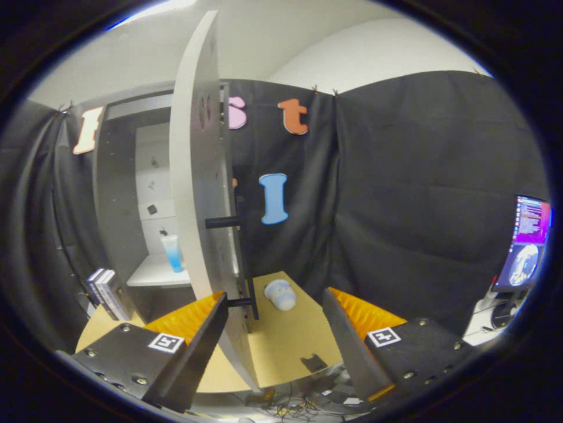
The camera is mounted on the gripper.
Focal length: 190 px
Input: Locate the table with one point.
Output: 293,346
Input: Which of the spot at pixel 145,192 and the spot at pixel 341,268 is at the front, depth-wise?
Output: spot at pixel 145,192
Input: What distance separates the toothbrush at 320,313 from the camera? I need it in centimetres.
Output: No toothbrush in view
